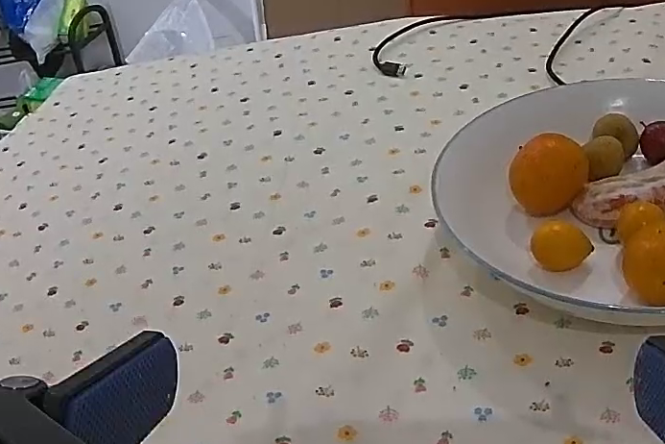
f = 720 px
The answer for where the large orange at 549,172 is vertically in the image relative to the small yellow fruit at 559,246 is up.
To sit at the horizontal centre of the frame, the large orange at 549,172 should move left.
